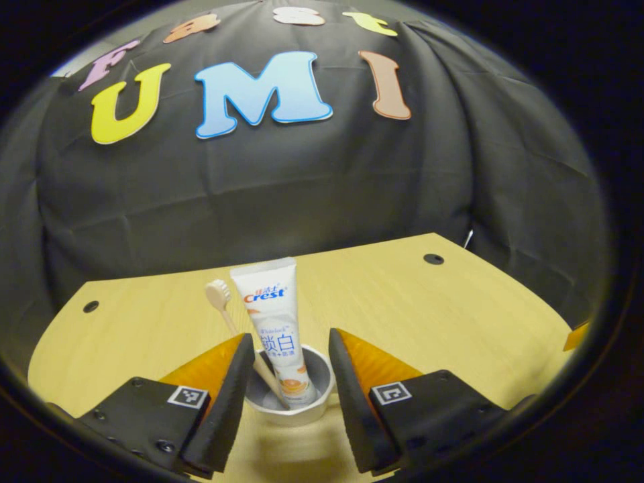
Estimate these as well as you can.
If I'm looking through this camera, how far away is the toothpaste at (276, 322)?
10.9 cm
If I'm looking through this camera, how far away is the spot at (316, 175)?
61.9 cm
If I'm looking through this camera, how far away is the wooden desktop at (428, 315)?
31.7 cm
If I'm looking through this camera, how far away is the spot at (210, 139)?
51.3 cm
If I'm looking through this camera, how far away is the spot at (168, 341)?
25.7 cm
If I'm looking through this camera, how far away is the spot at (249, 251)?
63.3 cm
